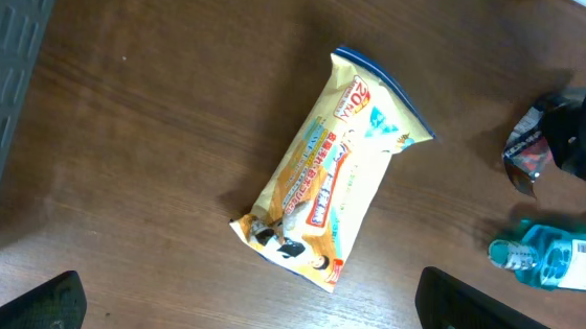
Which side of centre, left or right, is the only one the blue bottle @ x=546, y=257 is absent from?
Answer:
left
Reading the picture like a line of English text, which of the packet @ x=301, y=221 or the blue bottle @ x=546, y=257 would you reach first?
Answer:
the packet
